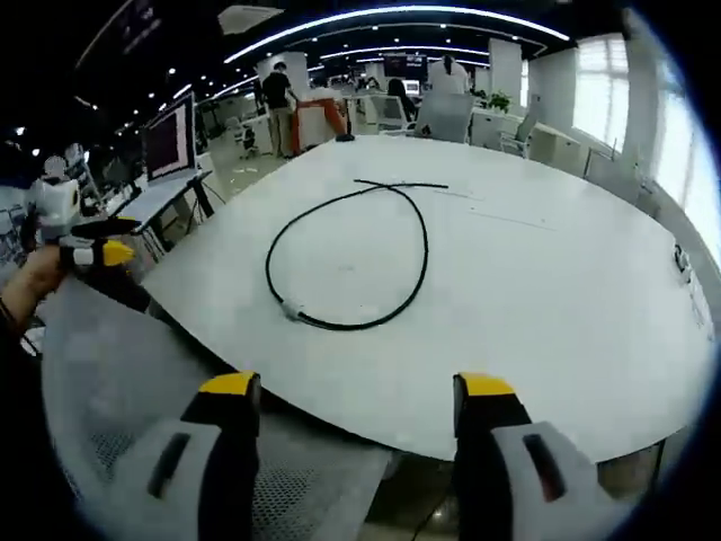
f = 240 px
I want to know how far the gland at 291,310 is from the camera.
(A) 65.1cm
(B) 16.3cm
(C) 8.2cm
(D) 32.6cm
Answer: D
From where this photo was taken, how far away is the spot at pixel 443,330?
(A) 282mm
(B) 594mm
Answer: A
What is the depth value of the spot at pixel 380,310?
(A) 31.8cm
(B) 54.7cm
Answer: A
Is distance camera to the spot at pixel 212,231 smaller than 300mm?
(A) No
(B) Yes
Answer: A
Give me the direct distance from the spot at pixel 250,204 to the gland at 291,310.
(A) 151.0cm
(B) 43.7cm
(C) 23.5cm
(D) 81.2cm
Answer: B
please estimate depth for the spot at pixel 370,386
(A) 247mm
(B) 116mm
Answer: A
